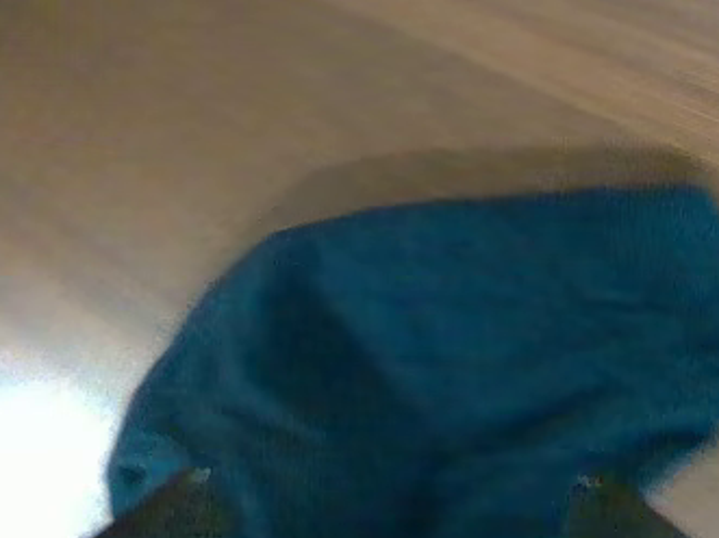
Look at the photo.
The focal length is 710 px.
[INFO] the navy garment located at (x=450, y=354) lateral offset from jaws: Right: 0.032 m.
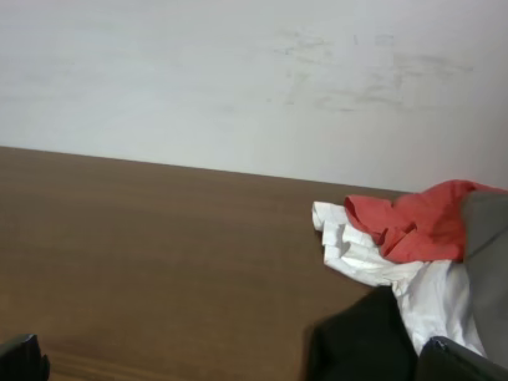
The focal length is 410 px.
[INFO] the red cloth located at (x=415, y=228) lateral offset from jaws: Right: 0.204 m.
